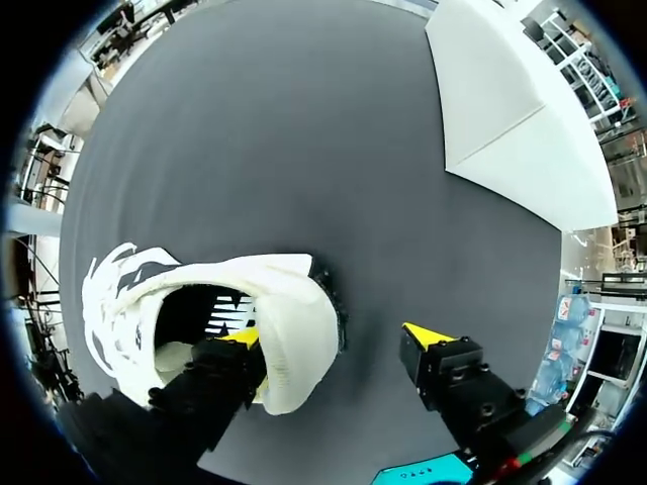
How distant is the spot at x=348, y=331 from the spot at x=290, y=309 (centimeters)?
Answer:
About 11.1 cm.
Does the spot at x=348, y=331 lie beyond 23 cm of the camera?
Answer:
No.
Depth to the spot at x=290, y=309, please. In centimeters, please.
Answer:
About 8.2 cm.
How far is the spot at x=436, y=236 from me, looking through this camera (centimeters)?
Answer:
About 19.1 cm.
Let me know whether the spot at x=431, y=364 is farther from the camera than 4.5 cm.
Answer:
Yes.
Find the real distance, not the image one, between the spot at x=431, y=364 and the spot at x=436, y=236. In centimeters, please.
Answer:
About 14.7 cm.
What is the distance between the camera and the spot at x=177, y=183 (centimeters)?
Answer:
About 16.4 cm.
